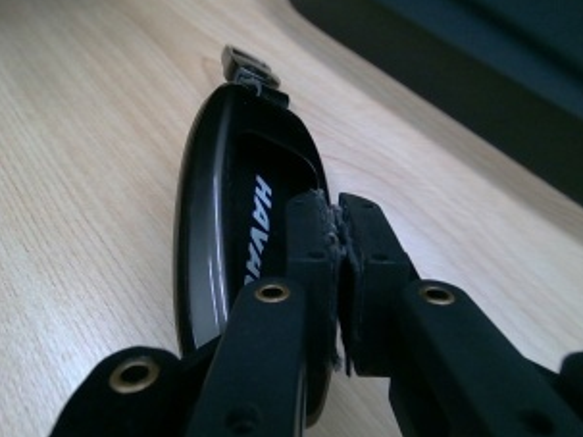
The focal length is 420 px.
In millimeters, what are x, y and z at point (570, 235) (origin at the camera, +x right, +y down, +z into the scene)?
(94, 6, 139)

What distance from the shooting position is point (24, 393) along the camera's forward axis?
0.376 feet

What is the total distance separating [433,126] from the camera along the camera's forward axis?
16.5cm

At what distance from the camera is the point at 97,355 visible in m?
0.120

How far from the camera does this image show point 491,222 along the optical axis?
0.142m

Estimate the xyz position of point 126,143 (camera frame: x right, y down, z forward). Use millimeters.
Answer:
(-64, -29, 163)

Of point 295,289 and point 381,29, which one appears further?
point 381,29

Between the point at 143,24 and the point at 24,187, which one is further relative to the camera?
the point at 143,24

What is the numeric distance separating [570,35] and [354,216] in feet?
0.581

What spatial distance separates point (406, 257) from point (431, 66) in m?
0.109

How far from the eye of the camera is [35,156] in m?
0.160

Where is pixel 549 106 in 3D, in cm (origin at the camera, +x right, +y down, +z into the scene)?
(8.2, -3.6, 13.1)

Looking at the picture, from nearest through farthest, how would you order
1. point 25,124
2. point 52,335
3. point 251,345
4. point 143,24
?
point 251,345 < point 52,335 < point 25,124 < point 143,24

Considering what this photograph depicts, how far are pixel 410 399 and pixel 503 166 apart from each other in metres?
0.114

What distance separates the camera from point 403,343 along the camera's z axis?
7.4cm

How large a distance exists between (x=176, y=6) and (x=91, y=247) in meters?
0.138

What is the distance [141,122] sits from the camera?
6.65 inches

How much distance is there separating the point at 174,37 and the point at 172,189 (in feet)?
0.294

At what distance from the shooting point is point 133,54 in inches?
7.53

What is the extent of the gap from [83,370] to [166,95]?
4.40 inches

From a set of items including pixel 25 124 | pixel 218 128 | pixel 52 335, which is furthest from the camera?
pixel 25 124

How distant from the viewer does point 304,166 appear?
11.5cm

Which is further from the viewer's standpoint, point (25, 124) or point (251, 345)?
point (25, 124)
